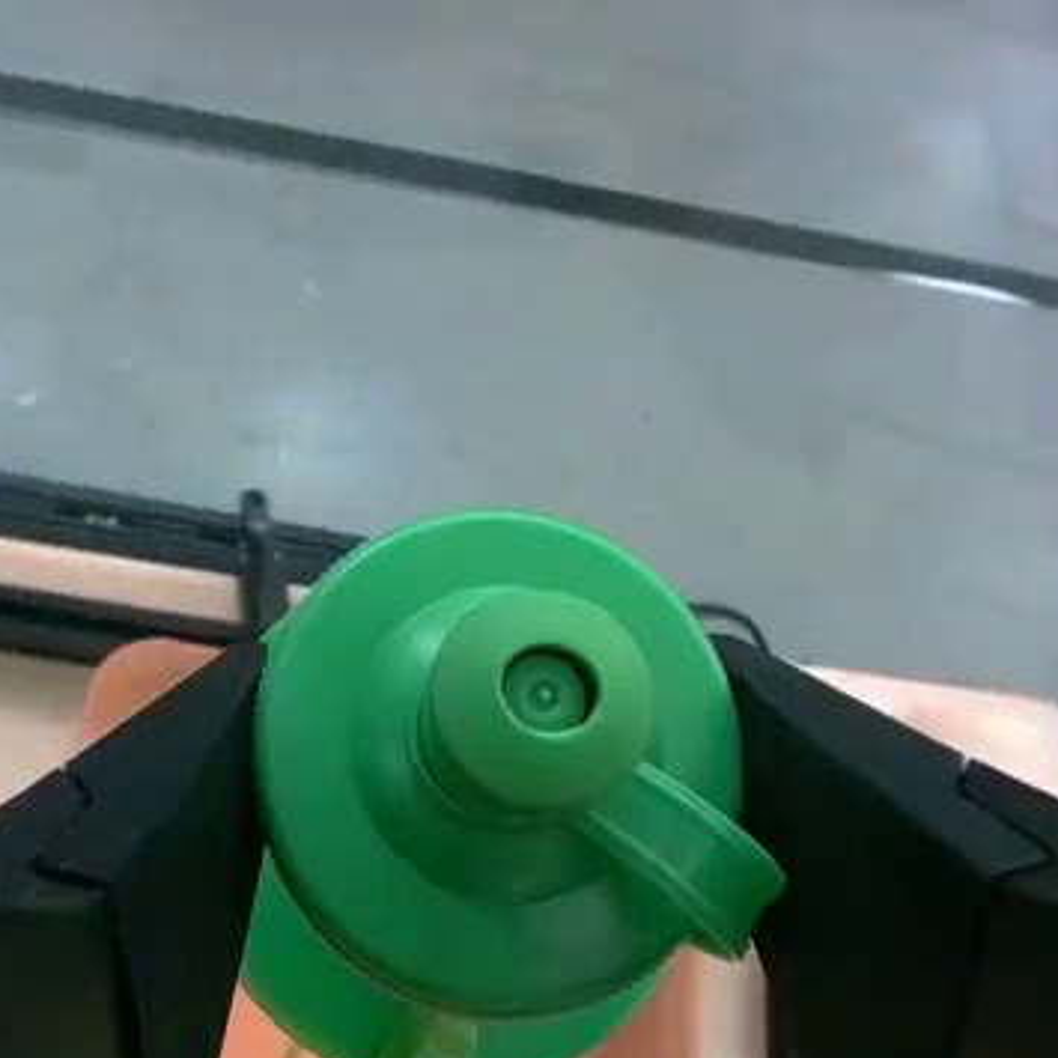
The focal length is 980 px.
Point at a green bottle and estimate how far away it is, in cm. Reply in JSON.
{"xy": [499, 743], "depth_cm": 7.5}
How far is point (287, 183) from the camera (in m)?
1.577
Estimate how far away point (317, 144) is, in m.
1.621
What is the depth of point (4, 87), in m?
1.596
